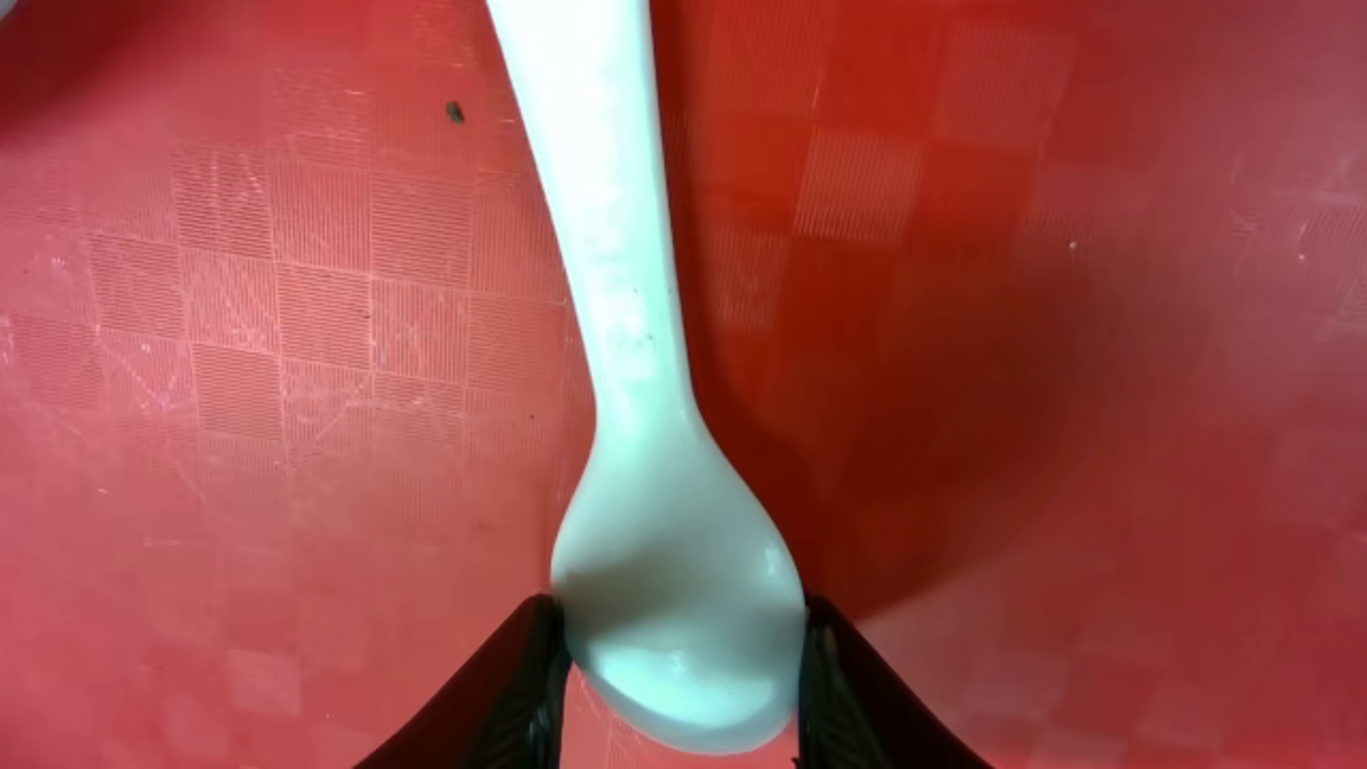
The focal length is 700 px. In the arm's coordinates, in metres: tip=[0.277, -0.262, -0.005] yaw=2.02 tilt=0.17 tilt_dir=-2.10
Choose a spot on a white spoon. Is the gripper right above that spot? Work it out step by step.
White spoon: at (676, 586)
Spot straight below the gripper: (677, 631)
Offset right in the picture ~ 0.000 m
Offset up in the picture ~ 0.009 m
Picture right, in the arm's axes = (cos(yaw), sin(yaw)) = (cos(2.02), sin(2.02)) = (-0.434, 0.901)
Picture up, in the arm's axes = (-sin(yaw), cos(yaw)) = (-0.901, -0.434)
Move = offset right * picture right + offset up * picture up = 0.000 * (-0.434, 0.901) + 0.009 * (-0.901, -0.434) = (-0.008, -0.004) m
Goal = tip + move = (0.277, -0.262) + (-0.008, -0.004) = (0.269, -0.266) m
Length of the move = sqrt((-0.008)**2 + (-0.004)**2) = 0.009 m
Lined up (within 0.02 m)? 0.009 < 0.02, so yes
